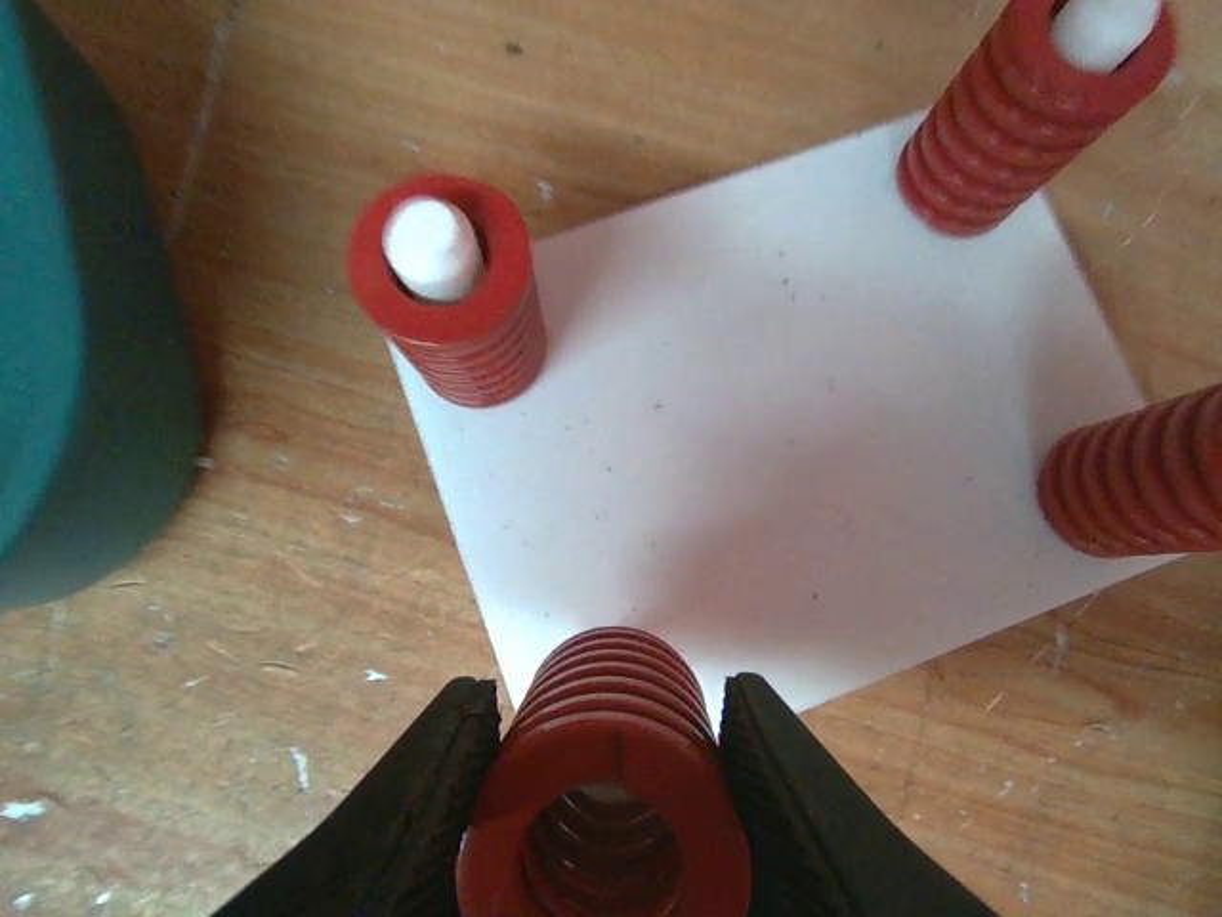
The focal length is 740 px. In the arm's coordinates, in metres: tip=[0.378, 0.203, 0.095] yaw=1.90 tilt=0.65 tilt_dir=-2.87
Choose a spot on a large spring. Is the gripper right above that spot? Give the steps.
Large spring: pixel (1131, 486)
Going straight down, the gripper lands at: (611, 710)
Error right in the image ≈ 0.098 m
Error up in the image ≈ 0.034 m
Image right, in the arm's axes = (cos(yaw), sin(yaw)) = (cos(1.90), sin(1.90)) = (-0.323, 0.946)
Image up, in the arm's axes = (-sin(yaw), cos(yaw)) = (-0.946, -0.323)
Move = error right × image right + error up × image up = 0.098 × (-0.323, 0.946) + 0.034 × (-0.946, -0.323) = (-0.064, 0.082) m
Goal = tip + move = (0.378, 0.203) + (-0.064, 0.082) = (0.314, 0.285) m
Length of the move = √((-0.064)² + 0.082²) = 0.104 m
Lined up (within 0.02 m)? 0.104 ≥ 0.02, so no
